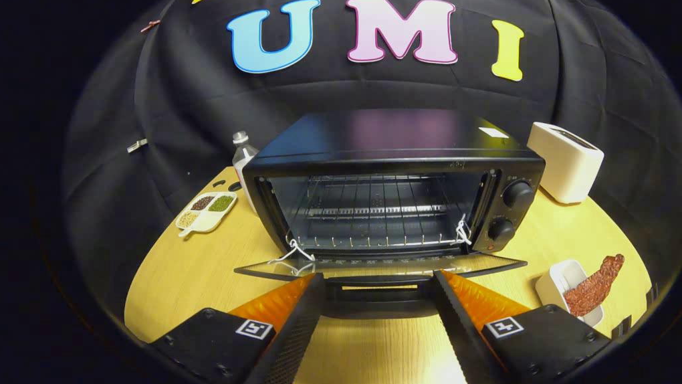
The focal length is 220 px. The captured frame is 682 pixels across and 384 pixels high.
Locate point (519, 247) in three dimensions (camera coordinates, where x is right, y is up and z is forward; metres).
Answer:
(0.295, -0.113, 0.266)

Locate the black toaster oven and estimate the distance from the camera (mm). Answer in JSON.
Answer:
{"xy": [388, 197], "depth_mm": 400}

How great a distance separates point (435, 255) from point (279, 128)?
2.153 ft

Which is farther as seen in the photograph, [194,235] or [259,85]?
[259,85]

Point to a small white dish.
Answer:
(562,280)

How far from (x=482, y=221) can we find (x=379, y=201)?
0.647 feet

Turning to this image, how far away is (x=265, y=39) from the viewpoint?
1.681 feet

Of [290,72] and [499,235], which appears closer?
[499,235]

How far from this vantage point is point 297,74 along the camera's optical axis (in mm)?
596

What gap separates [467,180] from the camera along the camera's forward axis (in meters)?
0.25

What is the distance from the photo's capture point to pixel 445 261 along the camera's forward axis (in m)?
0.28

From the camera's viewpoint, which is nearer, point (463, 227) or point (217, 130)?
point (463, 227)

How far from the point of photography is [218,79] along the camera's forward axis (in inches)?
23.02

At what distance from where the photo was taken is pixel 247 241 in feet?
1.28

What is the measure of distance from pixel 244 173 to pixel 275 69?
0.57m

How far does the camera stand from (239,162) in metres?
0.37

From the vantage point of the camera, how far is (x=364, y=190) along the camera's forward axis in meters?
0.42

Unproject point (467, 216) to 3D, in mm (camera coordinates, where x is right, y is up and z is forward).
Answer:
(162, -38, 249)

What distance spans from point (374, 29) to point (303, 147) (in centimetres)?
58.4

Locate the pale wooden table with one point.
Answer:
(372, 354)
